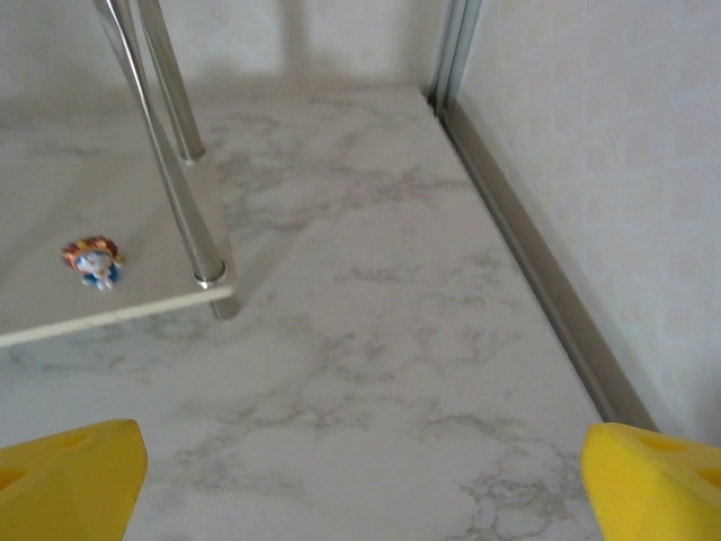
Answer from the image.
how much do we translate the arm in the plane normal to the approach direction to target the silver shelf leg at [116, 17]
Give it in cm. No need to be exact. Answer in a sentence.
Answer: For the TCP to aim directly at the silver shelf leg at [116, 17], the required in-plane correction is 11 cm left and 9 cm up.
Tell me how much farther the gripper must advance to line up with the silver shelf leg at [116, 17]. Give it in cm. No need to be exact. Answer in a sentence.
Answer: The forward offset of the silver shelf leg at [116, 17] from the gripper's fingertips along the gripper's axis is 16 cm.
